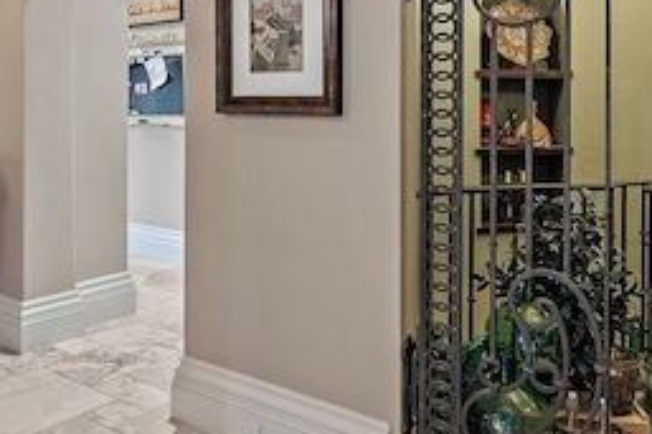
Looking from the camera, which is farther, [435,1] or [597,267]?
[597,267]

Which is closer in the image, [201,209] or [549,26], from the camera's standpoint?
[201,209]

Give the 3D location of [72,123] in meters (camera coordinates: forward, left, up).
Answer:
(4.13, 1.46, 0.54)

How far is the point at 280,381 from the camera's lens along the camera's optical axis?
2945mm

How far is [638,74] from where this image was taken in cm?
474

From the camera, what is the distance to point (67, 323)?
4.22 meters

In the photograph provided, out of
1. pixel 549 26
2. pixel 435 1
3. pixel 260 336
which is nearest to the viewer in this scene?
pixel 435 1

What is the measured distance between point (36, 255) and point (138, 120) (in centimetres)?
269

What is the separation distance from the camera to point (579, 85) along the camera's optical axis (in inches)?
187

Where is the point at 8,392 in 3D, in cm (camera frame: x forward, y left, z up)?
(350, 148, -79)

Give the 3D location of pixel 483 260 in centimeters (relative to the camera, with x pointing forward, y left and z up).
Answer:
(444, -88, -22)

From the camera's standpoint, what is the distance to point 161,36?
6.20m

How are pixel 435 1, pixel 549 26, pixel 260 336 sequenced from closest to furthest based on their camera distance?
1. pixel 435 1
2. pixel 260 336
3. pixel 549 26

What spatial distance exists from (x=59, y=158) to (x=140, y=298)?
137cm

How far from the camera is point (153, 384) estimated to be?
3.62 metres

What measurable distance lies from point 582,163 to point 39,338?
3.36m

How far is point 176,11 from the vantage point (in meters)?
5.94

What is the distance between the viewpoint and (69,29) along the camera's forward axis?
3.97 m

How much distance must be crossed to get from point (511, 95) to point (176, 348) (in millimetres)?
2534

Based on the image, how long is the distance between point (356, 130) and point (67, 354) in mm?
2298

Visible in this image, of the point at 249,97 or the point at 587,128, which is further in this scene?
the point at 587,128

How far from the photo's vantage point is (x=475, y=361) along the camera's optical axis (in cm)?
270

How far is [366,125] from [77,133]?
230cm
